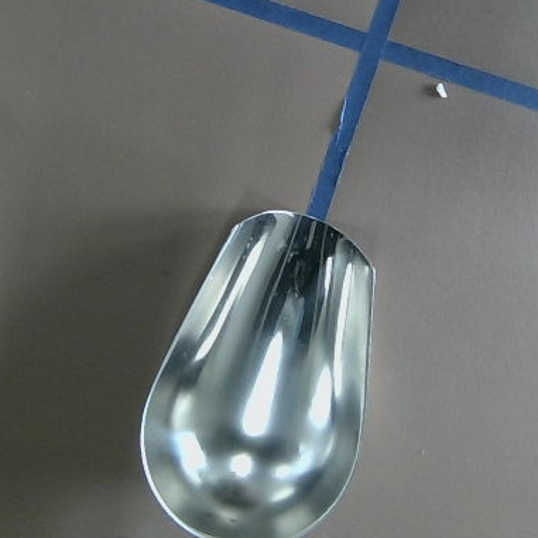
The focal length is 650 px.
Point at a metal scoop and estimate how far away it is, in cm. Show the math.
Location: (254, 407)
Edge pixels: (163, 363), (364, 391)
Size in the image = sqrt((364 - 163)**2 + (391 - 363)**2) = 203 px
Actual size ~ 9.7 cm
Depth = focal length * actual size / size in the image = 650 * 9.7 / 203 = 31.1 cm
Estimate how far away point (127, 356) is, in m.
0.329
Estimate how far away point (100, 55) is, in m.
0.320
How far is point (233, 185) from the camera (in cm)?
32.5
